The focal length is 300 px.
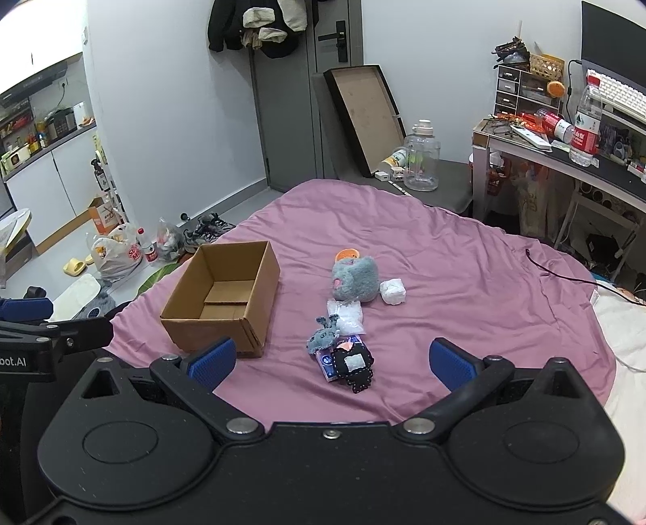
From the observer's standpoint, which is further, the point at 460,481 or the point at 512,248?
the point at 512,248

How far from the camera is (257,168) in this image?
1.88m

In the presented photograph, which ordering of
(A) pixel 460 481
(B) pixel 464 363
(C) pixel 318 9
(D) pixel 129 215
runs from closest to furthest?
1. (A) pixel 460 481
2. (B) pixel 464 363
3. (C) pixel 318 9
4. (D) pixel 129 215

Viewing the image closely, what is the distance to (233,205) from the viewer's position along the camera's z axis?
1825 millimetres

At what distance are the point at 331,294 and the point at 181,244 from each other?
3.863 feet

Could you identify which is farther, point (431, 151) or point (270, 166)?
point (270, 166)

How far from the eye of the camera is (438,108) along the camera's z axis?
3.427 feet

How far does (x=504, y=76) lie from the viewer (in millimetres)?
693

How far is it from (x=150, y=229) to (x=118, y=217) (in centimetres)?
42.0

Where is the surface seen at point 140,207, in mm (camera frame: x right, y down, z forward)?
(-1011, -310, 1342)

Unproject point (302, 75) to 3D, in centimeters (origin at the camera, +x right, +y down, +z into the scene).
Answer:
(-15.2, -99.0, 133.6)

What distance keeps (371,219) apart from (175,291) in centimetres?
48.9

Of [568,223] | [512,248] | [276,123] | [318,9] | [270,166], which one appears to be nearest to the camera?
[512,248]

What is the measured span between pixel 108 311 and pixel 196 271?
102.3 cm

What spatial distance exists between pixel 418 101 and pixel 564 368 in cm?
127.1

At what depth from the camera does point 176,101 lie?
4.095 feet

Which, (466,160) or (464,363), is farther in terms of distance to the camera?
(466,160)

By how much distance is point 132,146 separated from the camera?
117.7 centimetres

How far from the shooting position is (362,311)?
0.51m

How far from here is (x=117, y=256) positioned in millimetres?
1286

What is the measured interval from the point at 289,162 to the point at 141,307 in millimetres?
1421

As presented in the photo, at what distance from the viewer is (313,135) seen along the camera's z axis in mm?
1538

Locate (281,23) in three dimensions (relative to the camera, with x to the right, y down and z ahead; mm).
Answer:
(-228, -1104, 1024)
